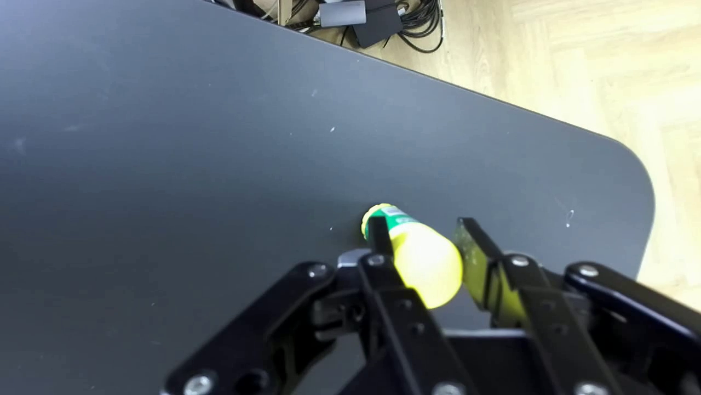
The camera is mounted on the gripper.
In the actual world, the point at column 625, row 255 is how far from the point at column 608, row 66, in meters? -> Approximately 1.12 meters.
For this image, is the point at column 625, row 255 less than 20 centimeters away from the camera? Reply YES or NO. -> NO
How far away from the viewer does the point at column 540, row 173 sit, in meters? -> Maybe 0.29 meters.
